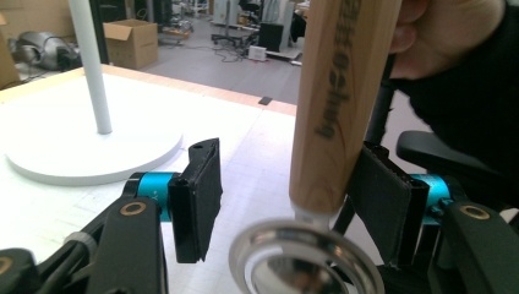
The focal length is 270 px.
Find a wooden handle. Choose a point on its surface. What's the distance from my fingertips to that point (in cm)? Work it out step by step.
Where the fingertips would meet: pixel (282, 164), depth ≈ 11.4 cm
Wooden handle: pixel (350, 27), depth ≈ 7.3 cm
Ahead = object depth − fingertip depth = 7.3 − 11.4 = -4.1 cm
Right of the fingertips ≈ 1.5 cm
Down from the fingertips ≈ -4.0 cm
Total distance = √(ahead² + right² + down²) = √((-4.1)² + 1.5² + (-4.0)²) = 5.9 cm
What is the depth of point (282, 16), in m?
3.48
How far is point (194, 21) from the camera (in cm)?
461.3
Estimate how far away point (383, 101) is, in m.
0.22
